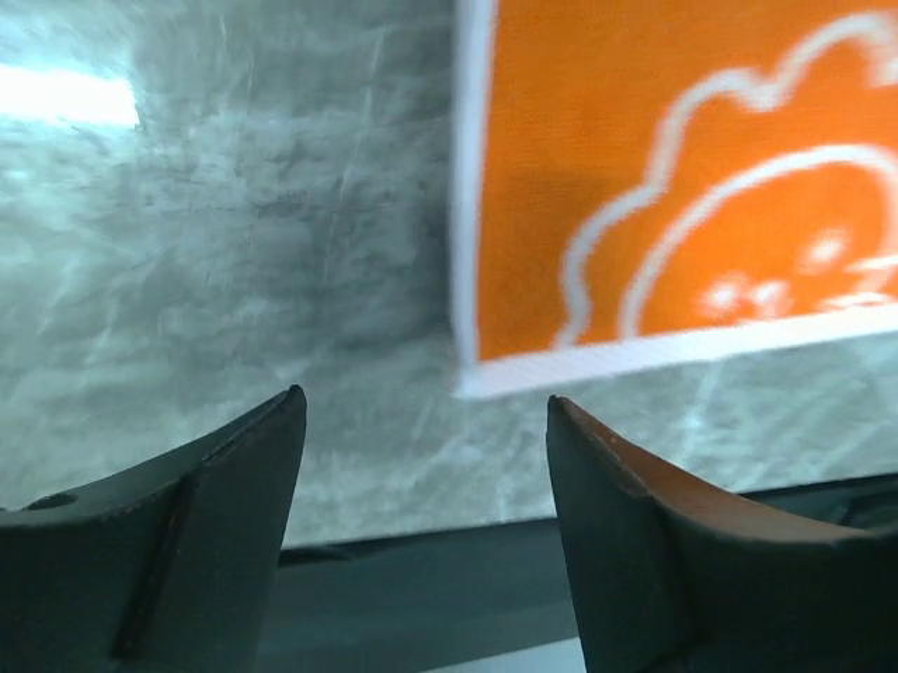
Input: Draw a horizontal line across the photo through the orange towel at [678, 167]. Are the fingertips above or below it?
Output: below
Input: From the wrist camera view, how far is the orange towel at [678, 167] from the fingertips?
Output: 9.5 centimetres
